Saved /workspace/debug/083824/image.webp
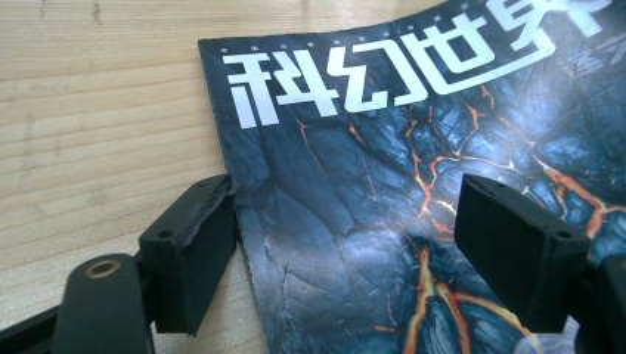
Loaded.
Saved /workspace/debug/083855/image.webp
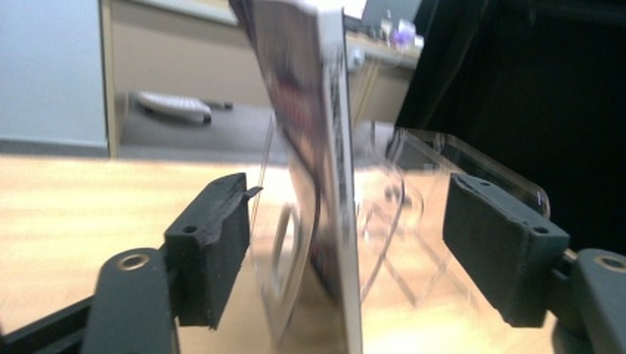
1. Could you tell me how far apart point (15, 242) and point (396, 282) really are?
367 mm
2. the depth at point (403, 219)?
479 mm
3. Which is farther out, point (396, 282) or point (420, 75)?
Point (420, 75)
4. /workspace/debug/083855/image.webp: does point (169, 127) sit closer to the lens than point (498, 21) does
Nope
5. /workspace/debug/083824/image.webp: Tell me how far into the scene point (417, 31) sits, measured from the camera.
165 mm
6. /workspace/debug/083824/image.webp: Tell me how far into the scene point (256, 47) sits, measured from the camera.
144 mm
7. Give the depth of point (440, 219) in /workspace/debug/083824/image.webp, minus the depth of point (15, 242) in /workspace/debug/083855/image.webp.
-177 mm
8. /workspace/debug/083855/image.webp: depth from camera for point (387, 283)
353 mm
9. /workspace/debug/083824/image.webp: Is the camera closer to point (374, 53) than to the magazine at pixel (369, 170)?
Nope
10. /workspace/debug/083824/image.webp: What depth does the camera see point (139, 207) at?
104 mm
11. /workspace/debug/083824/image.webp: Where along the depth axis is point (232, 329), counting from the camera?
90 mm
